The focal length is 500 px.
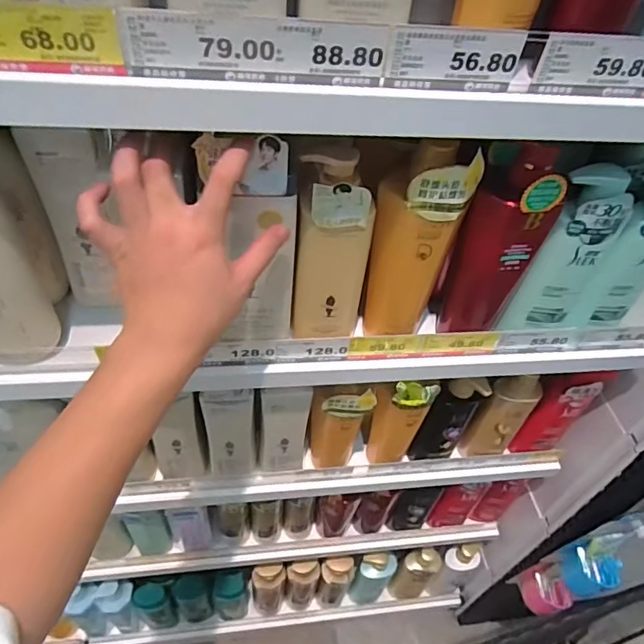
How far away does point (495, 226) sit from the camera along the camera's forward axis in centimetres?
46.9

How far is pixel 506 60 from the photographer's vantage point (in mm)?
339

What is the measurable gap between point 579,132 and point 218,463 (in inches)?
23.45

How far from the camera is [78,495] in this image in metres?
0.32

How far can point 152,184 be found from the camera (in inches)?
13.78

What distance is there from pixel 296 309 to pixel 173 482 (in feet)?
1.27

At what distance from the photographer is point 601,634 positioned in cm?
95.0

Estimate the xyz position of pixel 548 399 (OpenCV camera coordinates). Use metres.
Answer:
(0.335, 0.114, 0.734)

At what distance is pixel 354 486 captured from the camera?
789 mm

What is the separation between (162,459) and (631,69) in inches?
27.19

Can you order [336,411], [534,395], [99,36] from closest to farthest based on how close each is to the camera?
[99,36], [336,411], [534,395]

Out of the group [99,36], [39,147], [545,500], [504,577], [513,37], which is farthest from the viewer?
[504,577]

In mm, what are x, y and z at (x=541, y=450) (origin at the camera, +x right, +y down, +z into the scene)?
(361, 212, 816)

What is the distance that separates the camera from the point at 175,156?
0.39 meters

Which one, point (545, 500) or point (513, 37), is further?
point (545, 500)

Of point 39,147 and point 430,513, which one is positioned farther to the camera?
point 430,513

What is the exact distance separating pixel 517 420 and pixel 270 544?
1.860 feet

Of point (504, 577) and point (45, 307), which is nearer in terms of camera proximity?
point (45, 307)

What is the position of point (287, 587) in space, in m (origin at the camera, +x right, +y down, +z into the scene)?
(-0.079, 0.609, 1.139)

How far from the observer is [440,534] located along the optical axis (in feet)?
3.48

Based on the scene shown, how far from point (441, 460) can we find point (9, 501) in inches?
25.16

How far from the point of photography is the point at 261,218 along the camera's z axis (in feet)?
1.39

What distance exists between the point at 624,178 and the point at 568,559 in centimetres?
72.3
